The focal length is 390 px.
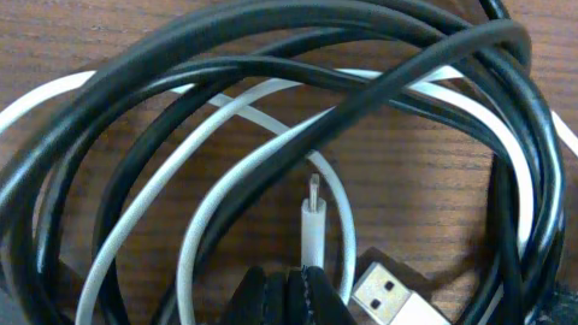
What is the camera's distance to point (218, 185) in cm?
9.8

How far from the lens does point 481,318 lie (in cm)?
11.3

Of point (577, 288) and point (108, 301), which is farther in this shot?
point (577, 288)

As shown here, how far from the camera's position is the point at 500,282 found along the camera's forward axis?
0.111 meters

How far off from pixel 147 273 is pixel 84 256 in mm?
16

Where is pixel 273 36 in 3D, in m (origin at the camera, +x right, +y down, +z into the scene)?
(-0.004, -0.032, 0.097)

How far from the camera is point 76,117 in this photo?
0.248 ft

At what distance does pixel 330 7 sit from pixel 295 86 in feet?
0.081

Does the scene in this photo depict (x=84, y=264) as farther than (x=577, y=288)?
No

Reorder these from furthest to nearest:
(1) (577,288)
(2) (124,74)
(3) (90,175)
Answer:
(1) (577,288)
(3) (90,175)
(2) (124,74)

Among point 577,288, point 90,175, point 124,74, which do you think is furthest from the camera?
point 577,288

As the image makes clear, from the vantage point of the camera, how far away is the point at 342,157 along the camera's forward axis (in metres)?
0.105

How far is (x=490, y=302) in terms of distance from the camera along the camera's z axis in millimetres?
113

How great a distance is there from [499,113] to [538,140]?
0.012 m

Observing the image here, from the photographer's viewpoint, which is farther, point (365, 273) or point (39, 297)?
point (365, 273)

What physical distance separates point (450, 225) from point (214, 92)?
76mm

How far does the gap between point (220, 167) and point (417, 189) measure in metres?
0.055

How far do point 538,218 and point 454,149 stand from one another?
2.9cm

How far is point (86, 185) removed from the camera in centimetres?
9.5

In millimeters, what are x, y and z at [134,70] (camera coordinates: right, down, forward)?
(-30, -18, 74)

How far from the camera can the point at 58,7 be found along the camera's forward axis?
9.0 centimetres

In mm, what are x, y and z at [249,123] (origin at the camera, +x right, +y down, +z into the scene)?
(-10, -10, 100)

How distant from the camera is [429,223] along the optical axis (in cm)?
11.2
